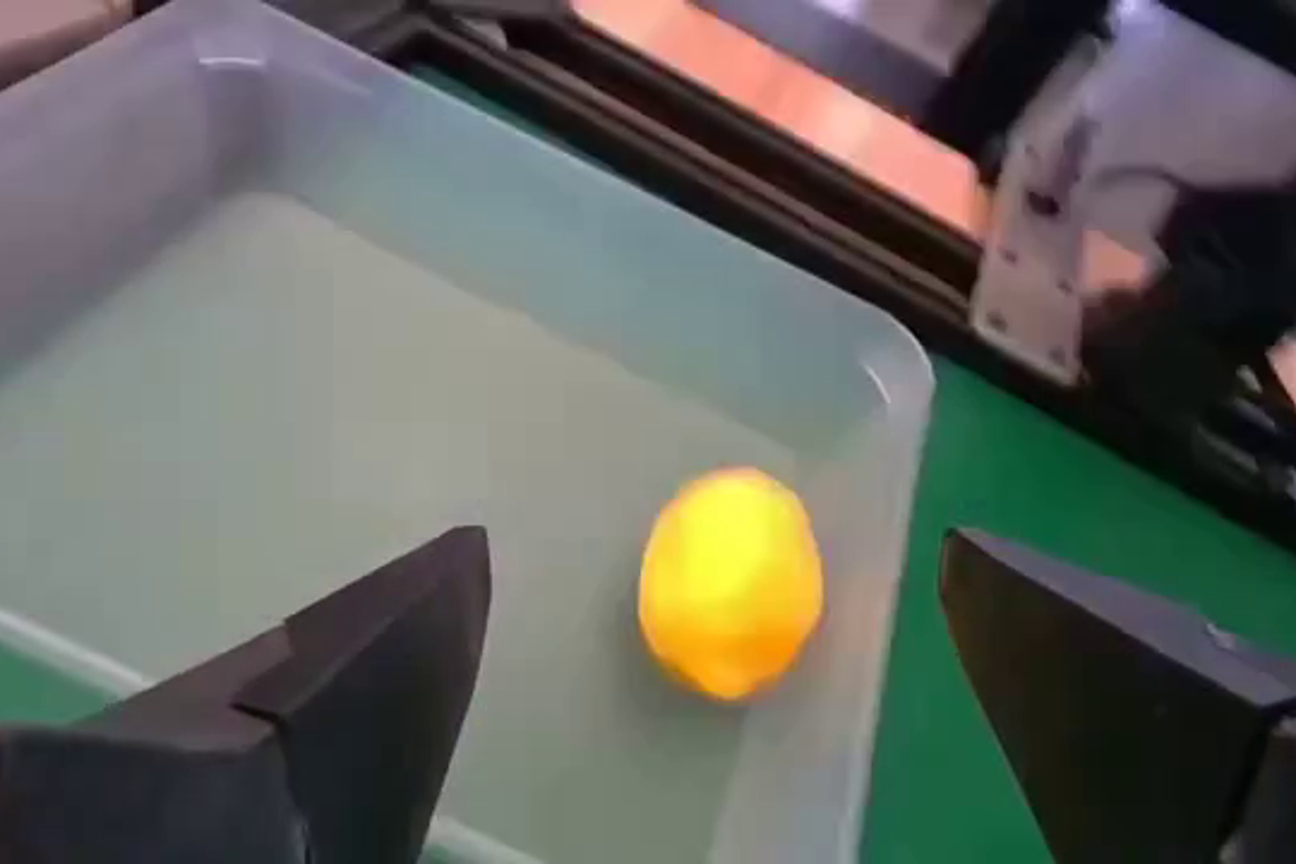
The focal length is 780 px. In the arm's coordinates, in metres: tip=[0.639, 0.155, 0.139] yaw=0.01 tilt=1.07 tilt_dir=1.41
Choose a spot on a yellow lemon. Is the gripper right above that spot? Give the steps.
Yellow lemon: at (728, 603)
Spot straight below the gripper: (548, 806)
Error right in the picture ≈ 0.034 m
Error up in the picture ≈ 0.040 m
Picture right, in the arm's axes = (cos(yaw), sin(yaw)) = (cos(0.01), sin(0.01)) = (1.000, 0.010)
Picture up, in the arm's axes = (-sin(yaw), cos(yaw)) = (-0.010, 1.000)
Move = error right * picture right + error up * picture up = 0.034 * (1.000, 0.010) + 0.040 * (-0.010, 1.000) = (0.034, 0.040) m
Goal = tip + move = (0.639, 0.155) + (0.034, 0.040) = (0.673, 0.195) m
Length of the move = sqrt(0.034^2 + 0.040^2) = 0.052 m
Lined up (within 0.02 m)? 0.052 >= 0.02, so no
